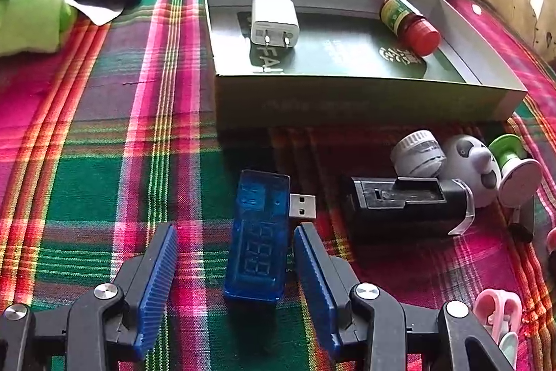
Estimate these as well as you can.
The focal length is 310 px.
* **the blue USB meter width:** 22 mm
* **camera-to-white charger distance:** 200 mm
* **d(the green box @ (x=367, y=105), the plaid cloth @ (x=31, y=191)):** 182 mm
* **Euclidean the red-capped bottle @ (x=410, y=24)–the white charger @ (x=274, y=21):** 118 mm
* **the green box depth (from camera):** 156 mm
